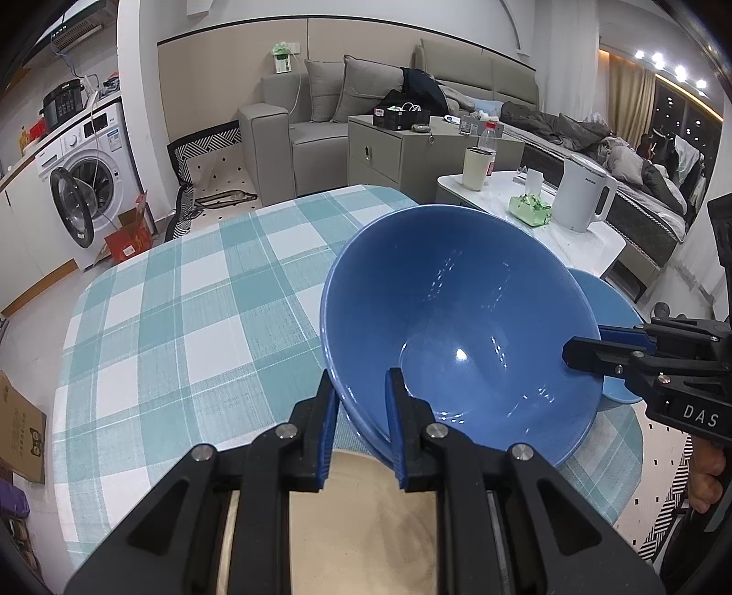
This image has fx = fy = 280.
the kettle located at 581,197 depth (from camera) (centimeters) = 61.1
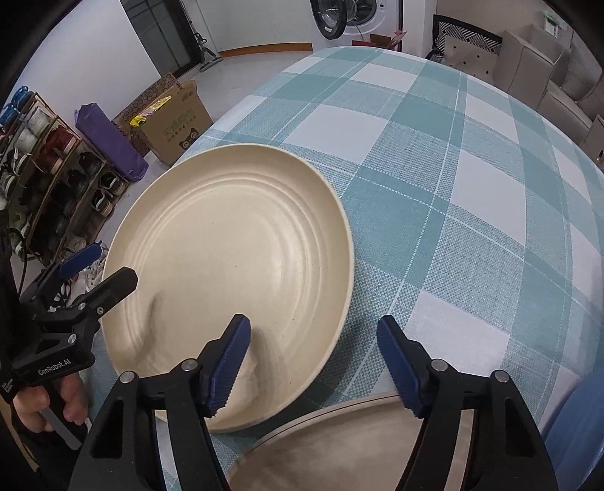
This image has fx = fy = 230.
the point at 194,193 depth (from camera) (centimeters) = 17.0
